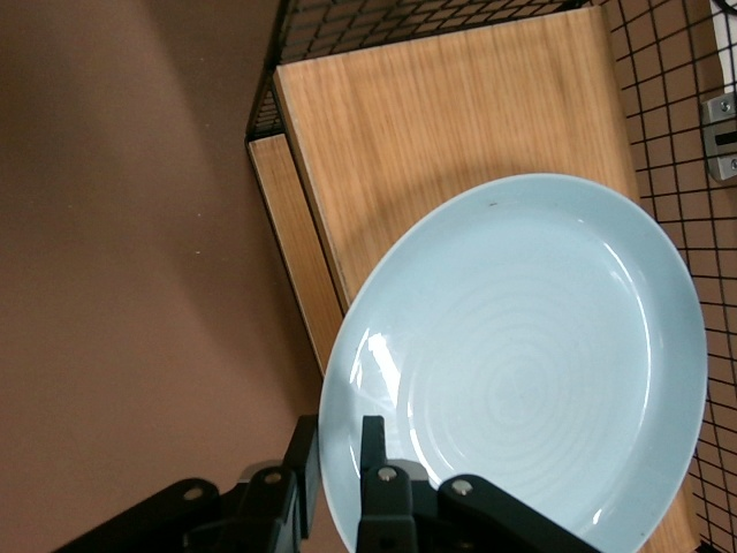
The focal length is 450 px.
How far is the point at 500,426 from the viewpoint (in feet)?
0.611

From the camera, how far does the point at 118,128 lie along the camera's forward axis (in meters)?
0.281

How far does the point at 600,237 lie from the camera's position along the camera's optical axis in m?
0.181

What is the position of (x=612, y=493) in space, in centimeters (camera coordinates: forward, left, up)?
(20.6, -11.3, -10.1)

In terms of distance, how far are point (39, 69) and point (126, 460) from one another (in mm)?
252

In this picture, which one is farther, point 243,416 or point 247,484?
point 243,416

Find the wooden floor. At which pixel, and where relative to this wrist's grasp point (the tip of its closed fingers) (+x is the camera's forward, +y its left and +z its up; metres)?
[460, 138], offset (0.015, -0.046, 0.116)

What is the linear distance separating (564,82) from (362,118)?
0.310ft

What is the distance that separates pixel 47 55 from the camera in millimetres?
268

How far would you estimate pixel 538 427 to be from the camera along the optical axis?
193 mm

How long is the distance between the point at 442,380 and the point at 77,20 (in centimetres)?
30.3

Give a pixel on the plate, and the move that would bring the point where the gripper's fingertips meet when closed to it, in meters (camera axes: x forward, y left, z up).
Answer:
(530,358), offset (0.022, -0.077, 0.026)

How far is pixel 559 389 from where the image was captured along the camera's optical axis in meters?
0.193

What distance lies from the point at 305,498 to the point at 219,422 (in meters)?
0.207

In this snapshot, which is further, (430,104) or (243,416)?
(243,416)

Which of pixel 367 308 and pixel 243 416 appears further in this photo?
pixel 243 416

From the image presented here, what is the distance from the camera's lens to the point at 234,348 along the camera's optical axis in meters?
0.311

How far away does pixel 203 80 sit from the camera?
0.295m

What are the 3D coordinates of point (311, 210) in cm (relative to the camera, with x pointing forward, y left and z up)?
(17.4, 2.3, 2.7)
